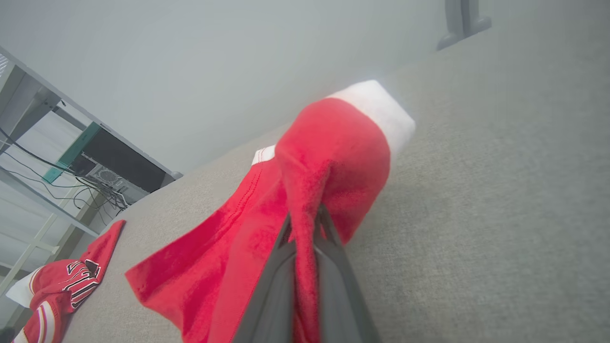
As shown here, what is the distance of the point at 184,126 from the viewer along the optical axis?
27.08 inches

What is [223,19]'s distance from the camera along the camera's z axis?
1.593ft

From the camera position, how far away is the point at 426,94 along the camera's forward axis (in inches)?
9.39

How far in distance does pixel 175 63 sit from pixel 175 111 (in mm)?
143

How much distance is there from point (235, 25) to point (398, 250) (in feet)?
1.764

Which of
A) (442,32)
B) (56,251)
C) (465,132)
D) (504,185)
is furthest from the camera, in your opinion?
(56,251)

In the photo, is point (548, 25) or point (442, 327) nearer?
point (442, 327)

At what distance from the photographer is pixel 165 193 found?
472mm

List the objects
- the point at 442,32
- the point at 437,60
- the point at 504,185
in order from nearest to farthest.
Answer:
the point at 504,185, the point at 437,60, the point at 442,32

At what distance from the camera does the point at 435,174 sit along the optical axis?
174 millimetres

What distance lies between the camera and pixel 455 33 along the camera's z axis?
0.490 m

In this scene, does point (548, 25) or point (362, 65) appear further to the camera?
point (362, 65)

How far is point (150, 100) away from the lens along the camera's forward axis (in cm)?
62.5

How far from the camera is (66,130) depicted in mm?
1578

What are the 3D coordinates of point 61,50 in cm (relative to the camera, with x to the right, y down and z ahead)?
(-56.8, -28.1, 51.8)

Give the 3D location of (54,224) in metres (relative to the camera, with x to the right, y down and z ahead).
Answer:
(-1.556, 0.337, 1.396)

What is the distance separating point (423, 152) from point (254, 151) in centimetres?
25.6

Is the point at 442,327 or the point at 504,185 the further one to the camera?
the point at 504,185

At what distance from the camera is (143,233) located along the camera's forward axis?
1.286ft

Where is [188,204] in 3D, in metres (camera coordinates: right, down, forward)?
(-0.180, 0.054, 0.368)

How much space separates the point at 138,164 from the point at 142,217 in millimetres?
948

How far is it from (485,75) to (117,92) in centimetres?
77.2

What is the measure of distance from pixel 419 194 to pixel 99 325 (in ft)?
1.369
